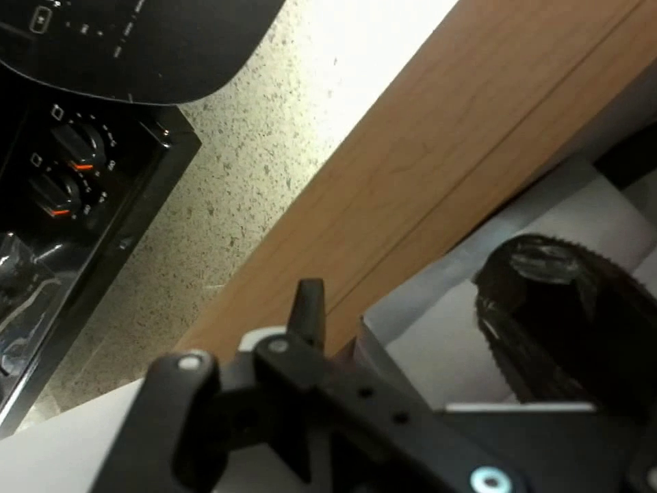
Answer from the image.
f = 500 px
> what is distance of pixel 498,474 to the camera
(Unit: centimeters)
It's roughly 6.8 cm from the lens.
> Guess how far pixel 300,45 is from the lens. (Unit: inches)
About 22.3 in.
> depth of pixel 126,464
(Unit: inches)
The depth is 3.3 in.
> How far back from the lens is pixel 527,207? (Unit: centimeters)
Somewhere near 19.3 cm.
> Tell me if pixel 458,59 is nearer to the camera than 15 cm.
No
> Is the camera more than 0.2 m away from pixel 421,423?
No
